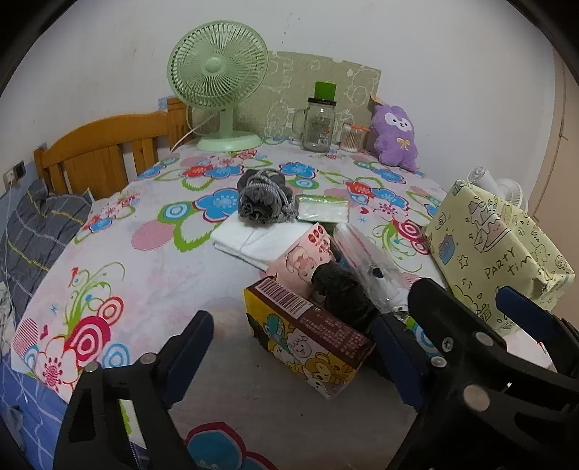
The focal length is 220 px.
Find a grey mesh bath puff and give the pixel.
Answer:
[262, 197]

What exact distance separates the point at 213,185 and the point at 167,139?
0.463 m

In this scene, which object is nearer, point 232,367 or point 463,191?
point 232,367

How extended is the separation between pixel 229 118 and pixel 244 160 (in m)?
0.167

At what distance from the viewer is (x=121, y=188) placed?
2.121 ft

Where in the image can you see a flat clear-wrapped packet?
(322, 209)

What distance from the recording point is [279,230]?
214 millimetres

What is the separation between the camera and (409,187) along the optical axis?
1.373 ft

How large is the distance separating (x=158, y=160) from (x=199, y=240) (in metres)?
0.626

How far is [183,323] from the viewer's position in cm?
14.8

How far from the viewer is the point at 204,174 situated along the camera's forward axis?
357 mm

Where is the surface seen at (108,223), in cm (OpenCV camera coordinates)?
(-25.4, -4.1, 22.9)

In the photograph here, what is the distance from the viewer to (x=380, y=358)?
116 mm

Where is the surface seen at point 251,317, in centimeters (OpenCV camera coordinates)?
(-2.5, 4.0, 13.4)

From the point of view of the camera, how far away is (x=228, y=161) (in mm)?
421

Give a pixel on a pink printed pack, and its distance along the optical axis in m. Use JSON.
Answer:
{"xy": [304, 258], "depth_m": 0.185}

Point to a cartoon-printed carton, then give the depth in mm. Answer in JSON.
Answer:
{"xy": [307, 343], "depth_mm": 102}

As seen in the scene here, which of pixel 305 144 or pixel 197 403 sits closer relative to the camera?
pixel 197 403

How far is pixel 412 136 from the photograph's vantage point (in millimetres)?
510

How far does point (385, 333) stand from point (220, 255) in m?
0.167

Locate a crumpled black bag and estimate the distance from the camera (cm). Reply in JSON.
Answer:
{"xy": [340, 296], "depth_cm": 13.8}

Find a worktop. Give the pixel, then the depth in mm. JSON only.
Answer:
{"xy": [152, 253], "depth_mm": 199}

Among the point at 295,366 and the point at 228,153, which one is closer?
the point at 295,366
